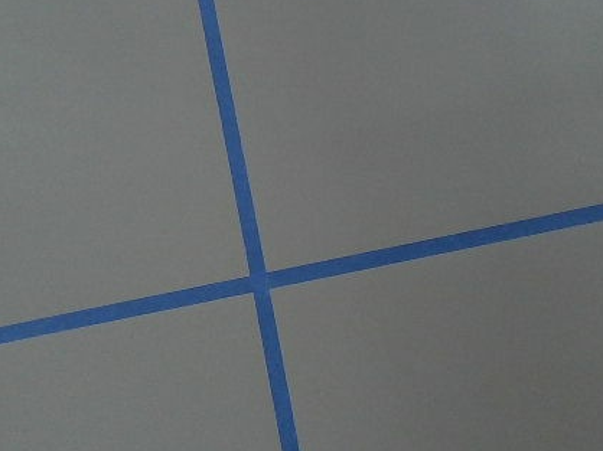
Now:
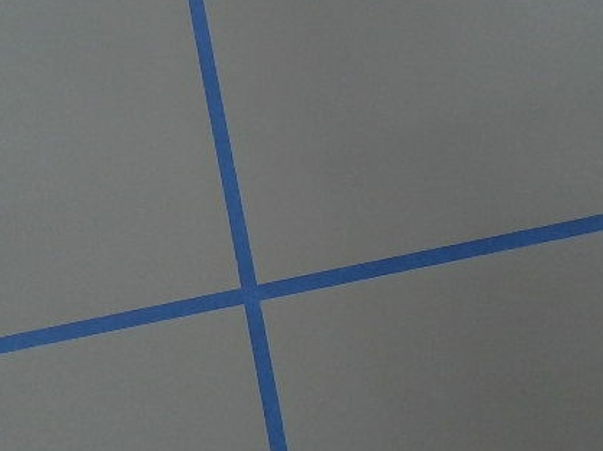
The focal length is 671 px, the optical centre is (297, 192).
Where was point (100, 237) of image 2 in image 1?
[103, 223]
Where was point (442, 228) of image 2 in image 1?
[456, 214]
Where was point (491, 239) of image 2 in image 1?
[506, 226]
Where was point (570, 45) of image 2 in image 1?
[587, 27]
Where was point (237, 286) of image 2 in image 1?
[245, 274]
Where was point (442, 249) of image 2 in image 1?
[456, 236]
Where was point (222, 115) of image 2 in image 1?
[230, 98]
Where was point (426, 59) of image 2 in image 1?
[439, 41]
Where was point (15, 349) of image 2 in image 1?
[16, 339]
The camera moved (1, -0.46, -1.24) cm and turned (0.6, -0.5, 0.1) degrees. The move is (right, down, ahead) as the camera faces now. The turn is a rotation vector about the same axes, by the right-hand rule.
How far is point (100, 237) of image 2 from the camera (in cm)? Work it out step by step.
Match in image 1: (103, 223)
Lens distortion: small
Corrected for the turn = (103, 223) rotated by (-0.6, 0.5, -0.1) degrees = (109, 230)
Parallax in x = 109 - 100 = 9 px, too small to triangulate
Depth ≈ 43.1 cm
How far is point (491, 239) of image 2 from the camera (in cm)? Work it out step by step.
Match in image 1: (506, 226)
Lens distortion: small
Corrected for the turn = (506, 226) rotated by (-0.6, 0.5, -0.1) degrees = (513, 233)
Parallax in x = 513 - 491 = 22 px
Pixels from centre = 513 - 297 = 216 px
Depth = (focal length × move right - pixels from centre × move ahead) / parallax = (671 × 1 - 216 × (-1.24)) / 22 = (671 - (-267.84)) / 22 = 938.84 / 22 = 42.7 cm
